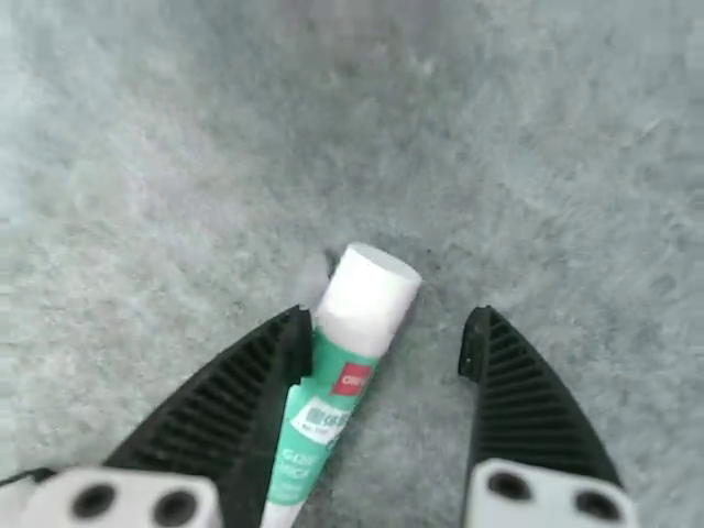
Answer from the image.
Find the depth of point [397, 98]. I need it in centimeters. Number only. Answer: 11.5
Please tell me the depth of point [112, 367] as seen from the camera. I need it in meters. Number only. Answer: 0.141
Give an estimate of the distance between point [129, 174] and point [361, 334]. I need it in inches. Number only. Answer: 2.9
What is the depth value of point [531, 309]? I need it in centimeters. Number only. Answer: 11.8
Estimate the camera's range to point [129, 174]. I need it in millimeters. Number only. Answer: 130
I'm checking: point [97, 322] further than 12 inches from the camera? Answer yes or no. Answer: No
